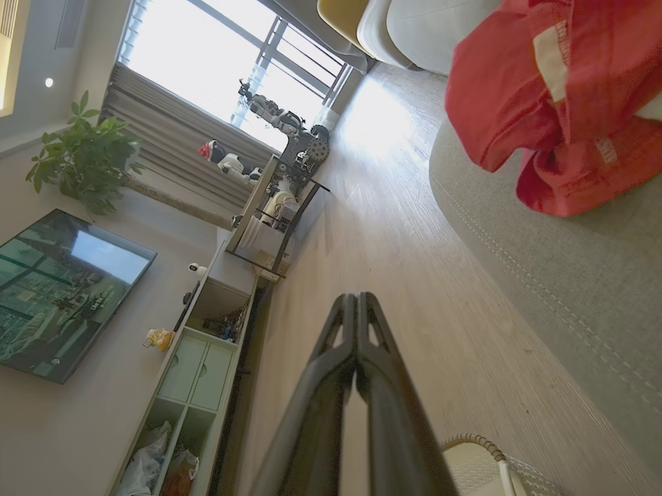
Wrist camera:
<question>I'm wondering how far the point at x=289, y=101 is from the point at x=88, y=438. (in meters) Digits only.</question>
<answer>3.2</answer>
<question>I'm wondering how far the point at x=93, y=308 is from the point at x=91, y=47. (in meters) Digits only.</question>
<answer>2.6</answer>
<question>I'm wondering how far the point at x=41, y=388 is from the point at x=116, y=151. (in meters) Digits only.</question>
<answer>1.8</answer>
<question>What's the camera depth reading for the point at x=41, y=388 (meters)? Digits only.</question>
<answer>1.8</answer>
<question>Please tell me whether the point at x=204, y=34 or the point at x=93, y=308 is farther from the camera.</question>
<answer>point at x=204, y=34</answer>
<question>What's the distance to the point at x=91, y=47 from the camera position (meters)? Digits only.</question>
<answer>3.2</answer>
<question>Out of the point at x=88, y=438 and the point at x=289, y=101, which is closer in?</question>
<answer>point at x=88, y=438</answer>
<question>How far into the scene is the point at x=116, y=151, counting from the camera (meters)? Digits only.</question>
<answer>2.8</answer>
